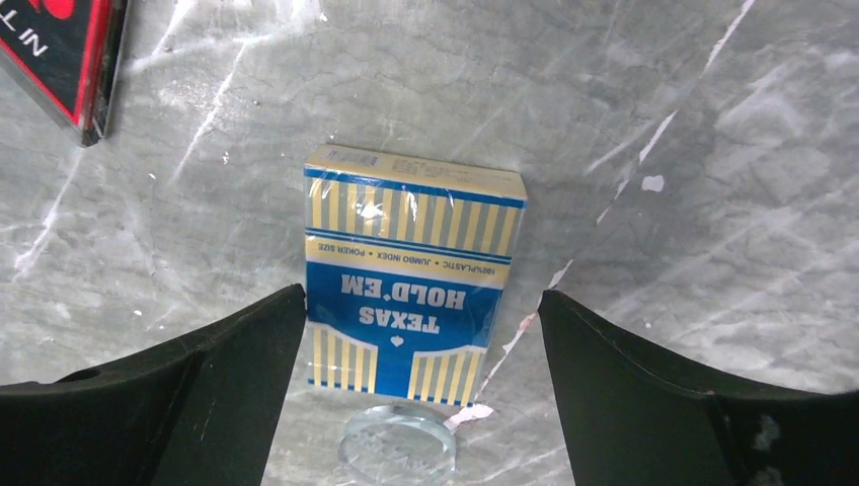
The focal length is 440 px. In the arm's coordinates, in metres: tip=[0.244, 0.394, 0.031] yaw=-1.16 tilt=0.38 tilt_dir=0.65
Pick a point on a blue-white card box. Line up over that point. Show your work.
Blue-white card box: at (410, 268)
Where the gripper would land: (420, 296)
Offset right in the picture ≈ -0.001 m
Offset up in the picture ≈ 0.017 m
Picture right, in the arm's axes = (cos(yaw), sin(yaw)) = (cos(-1.16), sin(-1.16)) = (0.399, -0.917)
Picture up, in the arm's axes = (-sin(yaw), cos(yaw)) = (0.917, 0.399)
Move = offset right * picture right + offset up * picture up = -0.001 * (0.399, -0.917) + 0.017 * (0.917, 0.399) = (0.015, 0.008) m
Goal = tip + move = (0.244, 0.394) + (0.015, 0.008) = (0.259, 0.402) m
Length of the move = sqrt(0.015^2 + 0.008^2) = 0.017 m
Lined up to begin with (within 0.02 m)? 0.017 < 0.02, so yes
